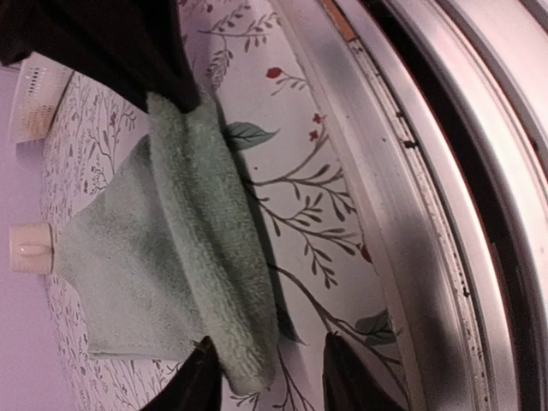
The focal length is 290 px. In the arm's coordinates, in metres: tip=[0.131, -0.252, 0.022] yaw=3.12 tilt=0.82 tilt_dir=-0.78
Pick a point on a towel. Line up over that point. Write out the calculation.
Towel: pixel (206, 273)
Going straight down, the gripper lands at: (272, 349)
Gap right in the image ≈ -0.022 m
Gap up in the image ≈ 0.027 m
Image right, in the arm's axes = (cos(yaw), sin(yaw)) = (cos(3.12), sin(3.12)) = (-1.000, 0.022)
Image up, in the arm's axes = (-sin(yaw), cos(yaw)) = (-0.022, -1.000)
Move = gap right × image right + gap up × image up = -0.022 × (-1.000, 0.022) + 0.027 × (-0.022, -1.000) = (0.021, -0.027) m
Goal = tip + move = (0.131, -0.252) + (0.021, -0.027) = (0.152, -0.279) m
Distance to move = √(0.021² + (-0.027)²) = 0.034 m
Lined up to begin with (within 0.02 m)? 0.034 ≥ 0.02, so no
